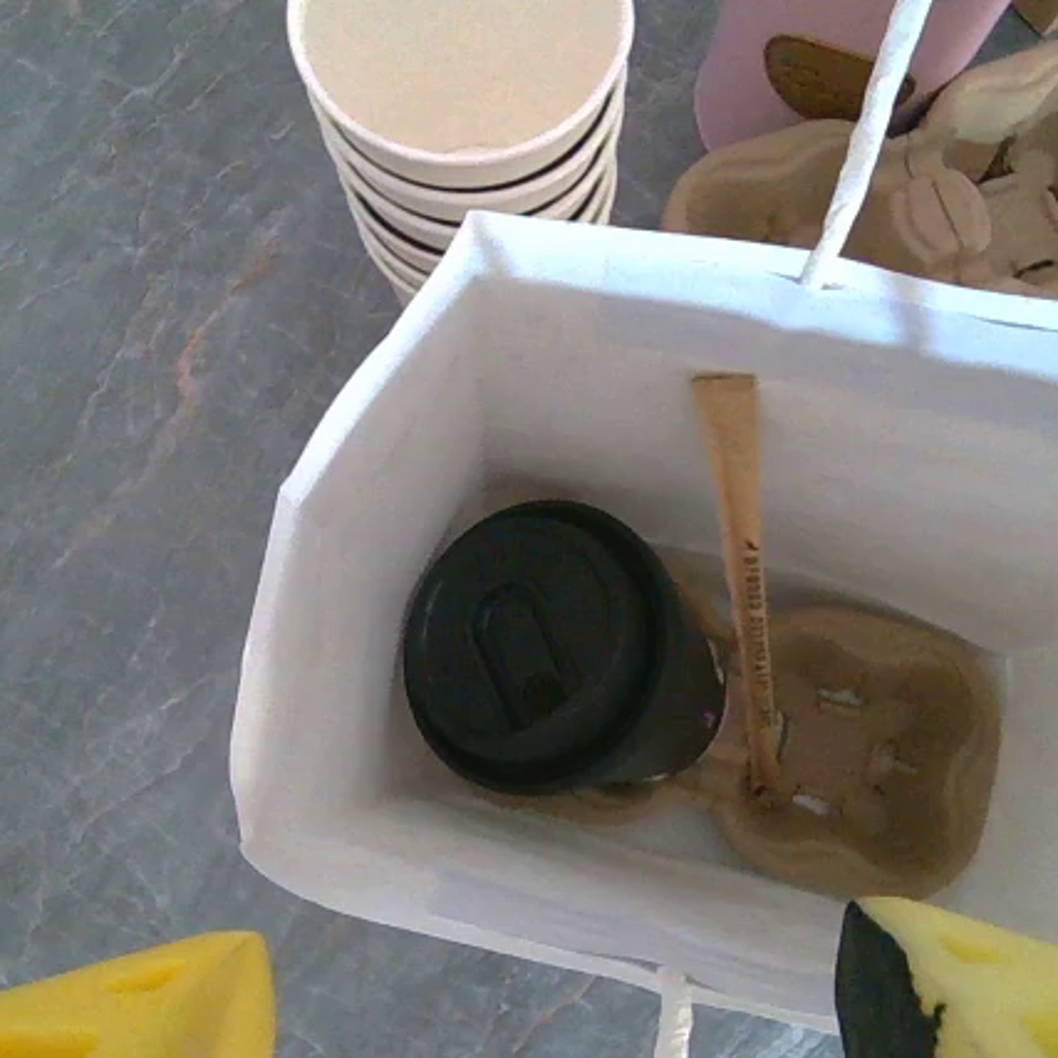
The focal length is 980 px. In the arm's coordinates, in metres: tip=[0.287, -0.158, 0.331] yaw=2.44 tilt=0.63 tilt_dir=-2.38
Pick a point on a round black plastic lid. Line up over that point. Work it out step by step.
Round black plastic lid: at (533, 638)
Going straight down, the gripper lands at: (503, 808)
Error right in the picture ~ 0.007 m
Error up in the picture ~ 0.054 m
Picture right, in the arm's axes = (cos(yaw), sin(yaw)) = (cos(2.44), sin(2.44)) = (-0.764, 0.645)
Picture up, in the arm's axes = (-sin(yaw), cos(yaw)) = (-0.645, -0.764)
Move = error right * picture right + error up * picture up = 0.007 * (-0.764, 0.645) + 0.054 * (-0.645, -0.764) = (-0.040, -0.037) m
Goal = tip + move = (0.287, -0.158) + (-0.040, -0.037) = (0.247, -0.195) m
Distance to move = sqrt((-0.040)**2 + (-0.037)**2) = 0.054 m
Lined up before moving (within 0.02 m)? 0.054 >= 0.02, so no
